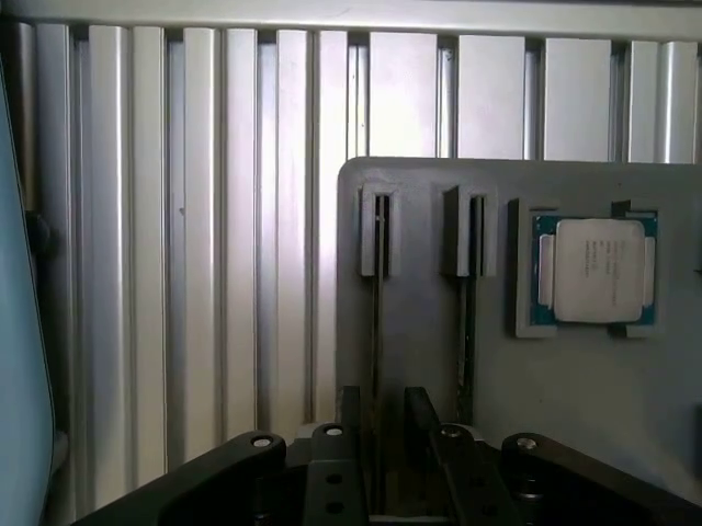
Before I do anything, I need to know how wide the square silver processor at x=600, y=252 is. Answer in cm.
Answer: Around 3.8 cm.
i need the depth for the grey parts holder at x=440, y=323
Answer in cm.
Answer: Around 18.6 cm.
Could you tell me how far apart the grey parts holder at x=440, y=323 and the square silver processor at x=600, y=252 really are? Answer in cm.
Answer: Around 7.1 cm.
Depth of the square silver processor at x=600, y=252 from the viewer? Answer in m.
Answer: Around 0.174 m.
